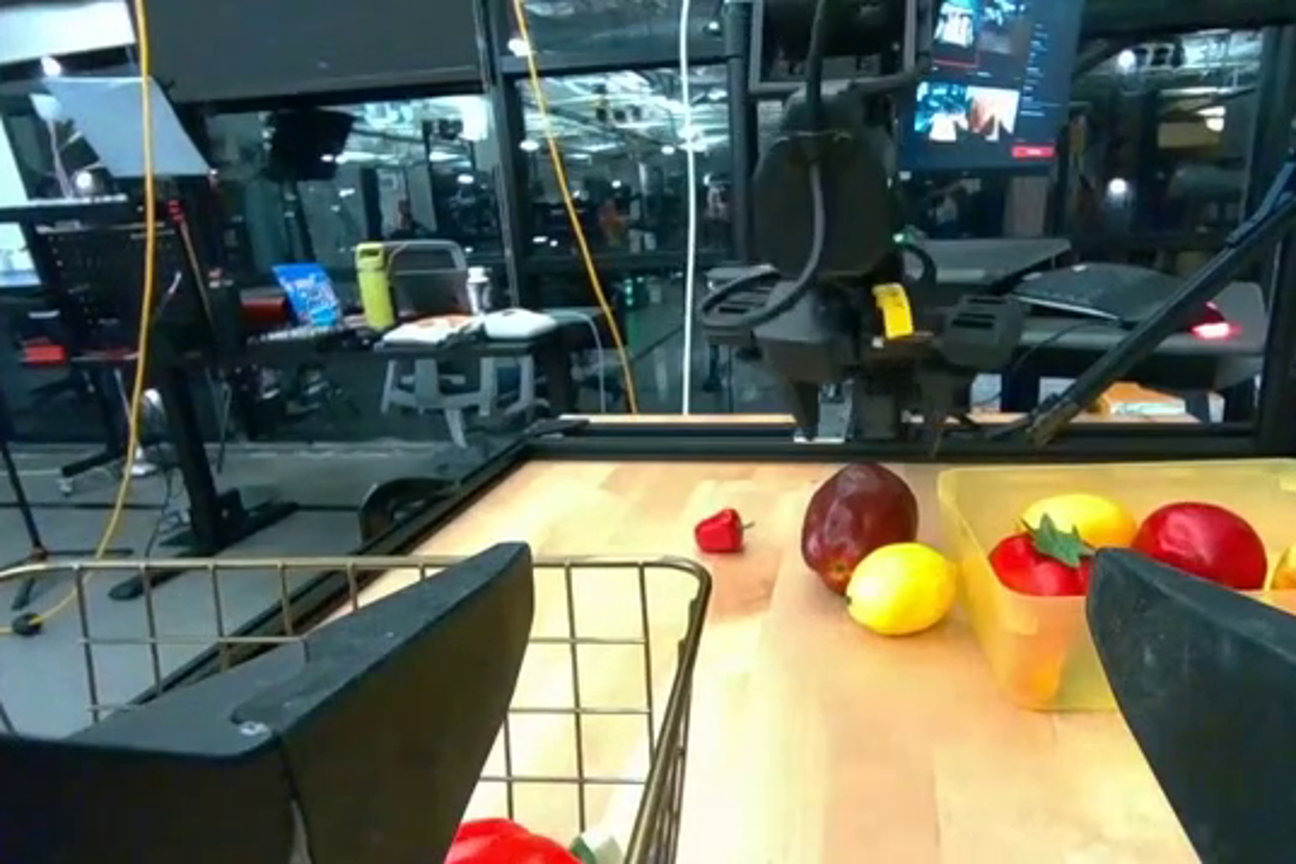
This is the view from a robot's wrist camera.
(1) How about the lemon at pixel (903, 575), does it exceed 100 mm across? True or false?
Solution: false
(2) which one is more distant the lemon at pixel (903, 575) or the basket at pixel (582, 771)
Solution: Between the lemon at pixel (903, 575) and the basket at pixel (582, 771), the more distant from the lens is the lemon.
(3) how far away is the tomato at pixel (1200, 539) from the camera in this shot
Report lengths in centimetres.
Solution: Seen from the camera, the tomato at pixel (1200, 539) lies at a depth of 41.6 cm.
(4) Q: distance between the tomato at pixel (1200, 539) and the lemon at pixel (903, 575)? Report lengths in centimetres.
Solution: From the tomato at pixel (1200, 539) to the lemon at pixel (903, 575) it is 15.9 cm.
